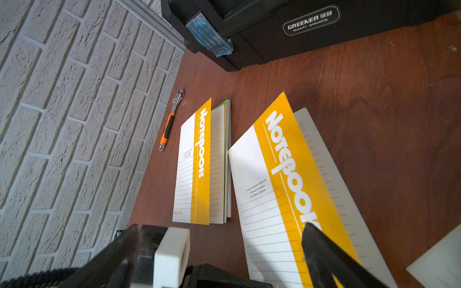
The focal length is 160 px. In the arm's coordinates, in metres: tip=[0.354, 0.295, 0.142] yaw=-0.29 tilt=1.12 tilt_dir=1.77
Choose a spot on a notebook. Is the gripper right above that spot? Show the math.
Notebook: at (290, 188)
Where the gripper would land: (304, 230)
Offset right in the image ≈ -0.002 m
Offset up in the image ≈ 0.042 m
Image right, in the arm's axes = (cos(yaw), sin(yaw)) = (cos(-0.29), sin(-0.29)) = (0.958, -0.286)
Image up, in the arm's axes = (-sin(yaw), cos(yaw)) = (0.286, 0.958)
Move = offset right * image right + offset up * image up = -0.002 * (0.958, -0.286) + 0.042 * (0.286, 0.958) = (0.010, 0.041) m
Goal = tip + move = (0.354, 0.295) + (0.010, 0.041) = (0.364, 0.336) m
Length of the move = sqrt(0.010^2 + 0.041^2) = 0.042 m
Lined up (within 0.02 m)? 0.042 >= 0.02, so no
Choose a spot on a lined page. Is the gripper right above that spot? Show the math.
Lined page: at (218, 120)
Where the gripper would land: (304, 230)
Offset right in the image ≈ -0.118 m
Offset up in the image ≈ 0.178 m
Image right, in the arm's axes = (cos(yaw), sin(yaw)) = (cos(-0.29), sin(-0.29)) = (0.958, -0.286)
Image up, in the arm's axes = (-sin(yaw), cos(yaw)) = (0.286, 0.958)
Move = offset right * image right + offset up * image up = -0.118 * (0.958, -0.286) + 0.178 * (0.286, 0.958) = (-0.062, 0.204) m
Goal = tip + move = (0.354, 0.295) + (-0.062, 0.204) = (0.292, 0.499) m
Length of the move = sqrt((-0.062)^2 + 0.204^2) = 0.213 m
Lined up (within 0.02 m)? 0.213 >= 0.02, so no
